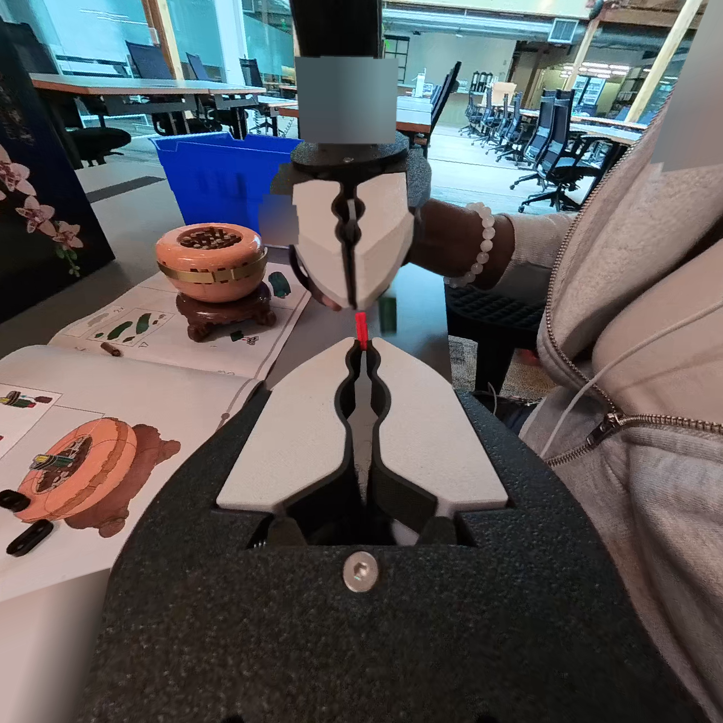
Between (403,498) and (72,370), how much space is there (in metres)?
0.26

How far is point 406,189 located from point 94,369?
244mm

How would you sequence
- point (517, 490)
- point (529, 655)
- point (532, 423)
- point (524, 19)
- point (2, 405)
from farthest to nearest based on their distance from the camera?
point (524, 19) → point (532, 423) → point (2, 405) → point (517, 490) → point (529, 655)

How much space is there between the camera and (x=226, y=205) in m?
0.38

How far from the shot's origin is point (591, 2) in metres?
4.46

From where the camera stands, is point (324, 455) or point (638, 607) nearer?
point (324, 455)

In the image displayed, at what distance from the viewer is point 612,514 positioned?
0.551ft

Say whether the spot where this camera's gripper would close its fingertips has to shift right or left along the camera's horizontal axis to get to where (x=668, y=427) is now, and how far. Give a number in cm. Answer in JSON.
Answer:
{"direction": "right", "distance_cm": 14.2}

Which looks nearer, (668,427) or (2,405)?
(668,427)

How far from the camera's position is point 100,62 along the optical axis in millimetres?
3777

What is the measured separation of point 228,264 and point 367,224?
130 mm

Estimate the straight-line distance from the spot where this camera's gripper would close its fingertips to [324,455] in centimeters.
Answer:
7.7

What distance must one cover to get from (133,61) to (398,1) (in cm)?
460.4

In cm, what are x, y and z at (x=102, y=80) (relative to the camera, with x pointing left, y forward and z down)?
(177.8, 208.6, -193.6)

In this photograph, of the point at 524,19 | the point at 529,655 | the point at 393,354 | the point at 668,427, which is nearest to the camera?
the point at 529,655

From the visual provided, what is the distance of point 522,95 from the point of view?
4.80m

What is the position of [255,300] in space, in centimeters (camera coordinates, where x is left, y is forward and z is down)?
(9.2, 26.4, -5.3)

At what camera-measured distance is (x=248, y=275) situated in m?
0.24

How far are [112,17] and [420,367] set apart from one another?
20.738 feet

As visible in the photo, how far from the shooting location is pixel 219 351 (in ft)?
0.82

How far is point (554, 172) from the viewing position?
3.10 meters

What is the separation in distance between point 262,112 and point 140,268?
4.32m

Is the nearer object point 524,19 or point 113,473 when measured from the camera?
point 113,473

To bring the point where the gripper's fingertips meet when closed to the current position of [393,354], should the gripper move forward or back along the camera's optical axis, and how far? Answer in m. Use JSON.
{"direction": "back", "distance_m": 0.032}

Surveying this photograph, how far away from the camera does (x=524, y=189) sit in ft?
12.64

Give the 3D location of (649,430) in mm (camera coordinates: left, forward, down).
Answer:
(-142, 149, 34)

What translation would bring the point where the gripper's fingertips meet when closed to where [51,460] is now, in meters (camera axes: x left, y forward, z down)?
(0.173, 0.025, 0.064)
